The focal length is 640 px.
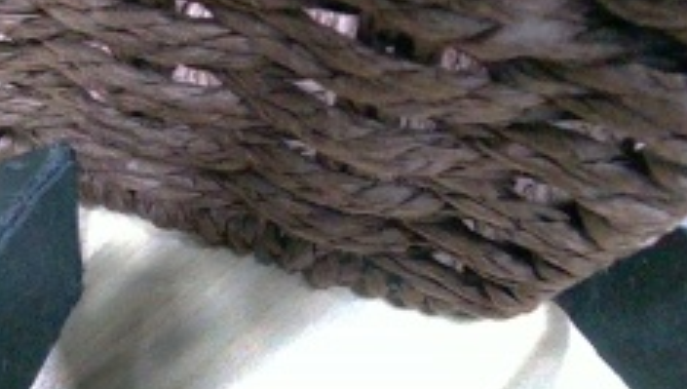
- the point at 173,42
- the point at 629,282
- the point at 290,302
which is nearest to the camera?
the point at 173,42

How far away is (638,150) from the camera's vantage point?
5.3 centimetres

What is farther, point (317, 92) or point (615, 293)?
point (615, 293)

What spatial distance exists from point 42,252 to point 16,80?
0.069ft

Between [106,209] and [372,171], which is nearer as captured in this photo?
[372,171]

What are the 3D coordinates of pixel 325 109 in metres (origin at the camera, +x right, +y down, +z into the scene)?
(-0.002, -0.008, 0.059)

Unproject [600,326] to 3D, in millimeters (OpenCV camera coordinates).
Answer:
(32, 16, 87)

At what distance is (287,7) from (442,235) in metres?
0.036

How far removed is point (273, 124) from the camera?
0.210ft

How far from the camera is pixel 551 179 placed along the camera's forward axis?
0.190 feet

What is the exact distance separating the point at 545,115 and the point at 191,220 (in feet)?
0.171

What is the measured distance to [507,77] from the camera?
49 mm

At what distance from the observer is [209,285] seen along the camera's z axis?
3.95 inches

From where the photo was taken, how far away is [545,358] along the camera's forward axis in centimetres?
10.0

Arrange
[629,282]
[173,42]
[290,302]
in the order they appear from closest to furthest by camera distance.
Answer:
[173,42], [629,282], [290,302]

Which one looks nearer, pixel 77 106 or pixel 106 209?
pixel 77 106

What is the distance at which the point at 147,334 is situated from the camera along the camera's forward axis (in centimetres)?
9.7

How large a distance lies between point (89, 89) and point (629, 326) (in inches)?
2.74

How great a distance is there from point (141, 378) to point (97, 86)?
0.048 m

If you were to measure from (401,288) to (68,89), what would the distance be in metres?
0.053

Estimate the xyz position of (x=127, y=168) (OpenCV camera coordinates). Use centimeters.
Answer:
(-2.8, -0.3, 8.0)

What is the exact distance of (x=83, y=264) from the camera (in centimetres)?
9.0

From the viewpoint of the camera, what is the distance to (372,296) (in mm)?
100
